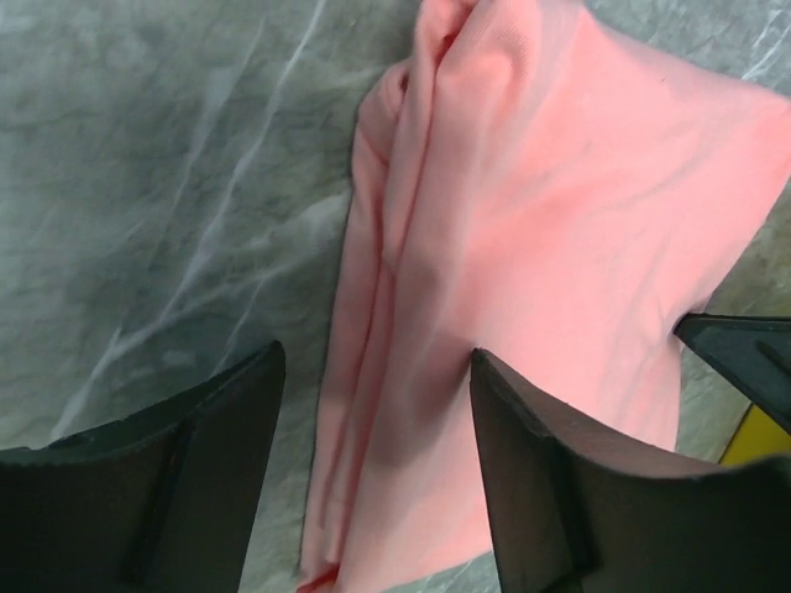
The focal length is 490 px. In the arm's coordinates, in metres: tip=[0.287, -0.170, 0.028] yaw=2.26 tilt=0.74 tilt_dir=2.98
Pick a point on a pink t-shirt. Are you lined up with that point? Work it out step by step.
Pink t-shirt: at (558, 221)
Going straight down, the gripper lands at: (374, 357)
Error right in the picture ≈ 0.069 m
Error up in the picture ≈ 0.035 m
Picture right, in the arm's axes = (cos(yaw), sin(yaw)) = (cos(2.26), sin(2.26)) = (-0.636, 0.772)
Picture up, in the arm's axes = (-sin(yaw), cos(yaw)) = (-0.772, -0.636)
Move = error right * picture right + error up * picture up = 0.069 * (-0.636, 0.772) + 0.035 * (-0.772, -0.636) = (-0.071, 0.031) m
Goal = tip + move = (0.287, -0.170) + (-0.071, 0.031) = (0.216, -0.139) m
Length of the move = sqrt((-0.071)^2 + 0.031^2) = 0.077 m
Lined up (within 0.02 m)? 0.077 >= 0.02, so no
